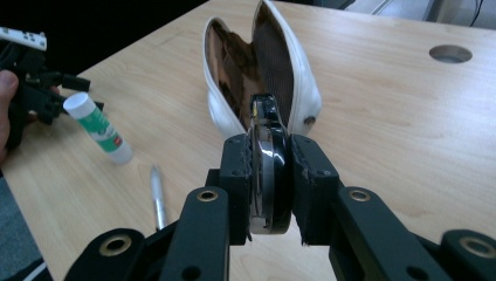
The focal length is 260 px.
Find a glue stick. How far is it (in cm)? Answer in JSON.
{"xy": [80, 107], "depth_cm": 25.4}
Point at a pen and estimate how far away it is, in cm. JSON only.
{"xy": [156, 182], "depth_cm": 28.0}
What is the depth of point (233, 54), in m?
0.377
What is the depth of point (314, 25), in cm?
47.7
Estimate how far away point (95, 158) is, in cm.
33.7
